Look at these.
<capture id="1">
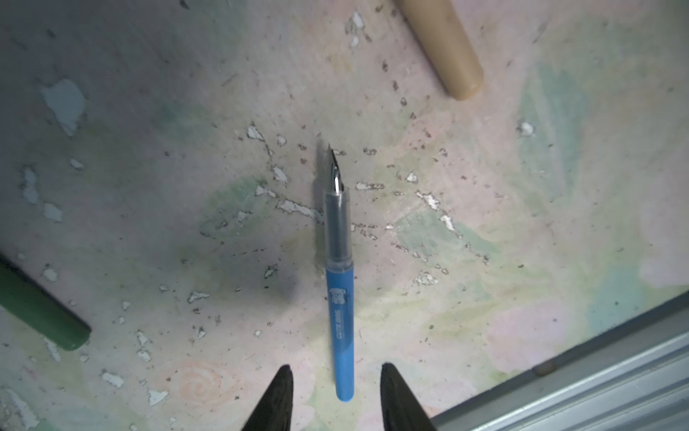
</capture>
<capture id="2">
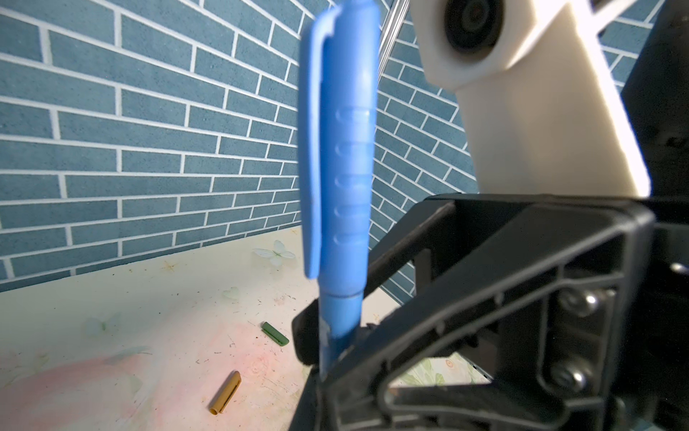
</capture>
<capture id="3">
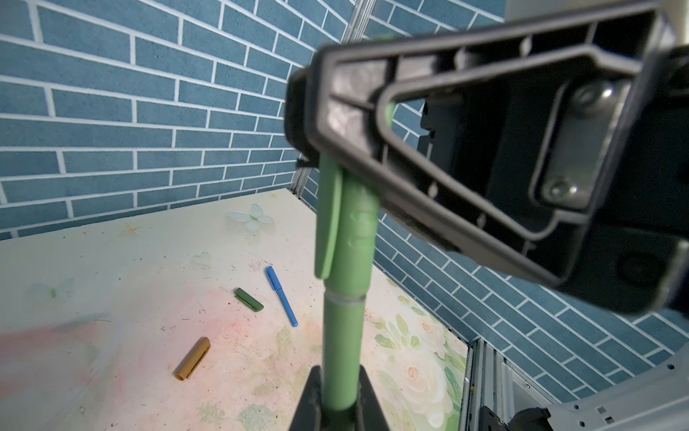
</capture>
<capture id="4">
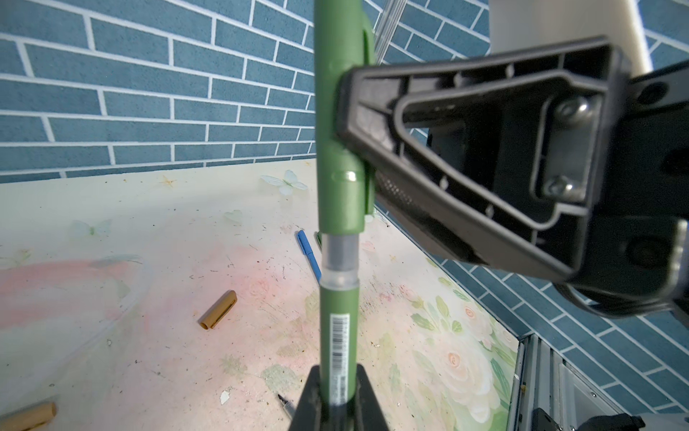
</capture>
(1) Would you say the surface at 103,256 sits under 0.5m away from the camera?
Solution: Yes.
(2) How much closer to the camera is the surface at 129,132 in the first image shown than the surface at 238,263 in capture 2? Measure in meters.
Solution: 0.493m.
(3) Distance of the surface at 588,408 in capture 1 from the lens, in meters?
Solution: 0.155m.
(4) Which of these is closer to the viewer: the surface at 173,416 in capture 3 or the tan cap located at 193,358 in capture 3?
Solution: The surface at 173,416 in capture 3.
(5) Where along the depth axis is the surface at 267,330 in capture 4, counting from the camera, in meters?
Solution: 0.343m.
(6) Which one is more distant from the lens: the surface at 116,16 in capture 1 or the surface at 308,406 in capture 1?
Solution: The surface at 308,406 in capture 1.
